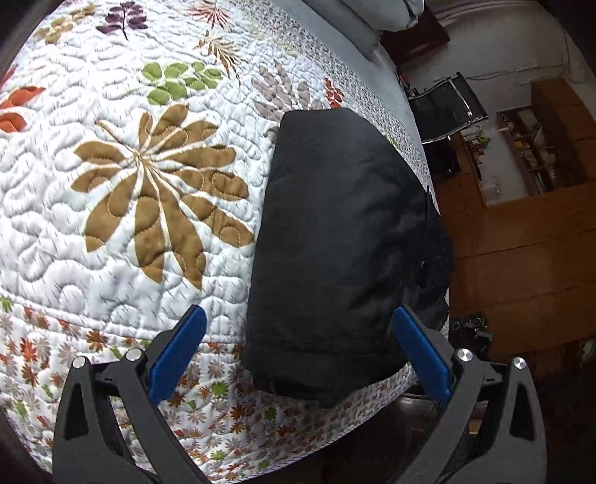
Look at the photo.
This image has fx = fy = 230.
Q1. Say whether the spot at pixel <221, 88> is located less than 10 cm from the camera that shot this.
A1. no

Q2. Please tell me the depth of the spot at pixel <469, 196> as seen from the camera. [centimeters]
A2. around 156.6 cm

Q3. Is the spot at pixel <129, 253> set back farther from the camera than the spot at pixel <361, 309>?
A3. no

